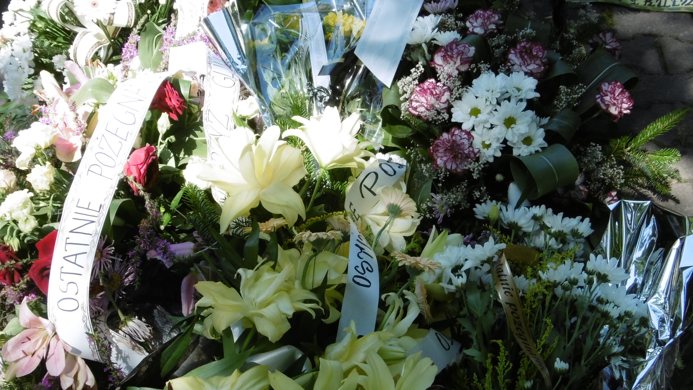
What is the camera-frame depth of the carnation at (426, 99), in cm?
174.4
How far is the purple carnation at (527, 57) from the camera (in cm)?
185.2
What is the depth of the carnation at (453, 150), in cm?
163.9
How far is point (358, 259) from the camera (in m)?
1.525
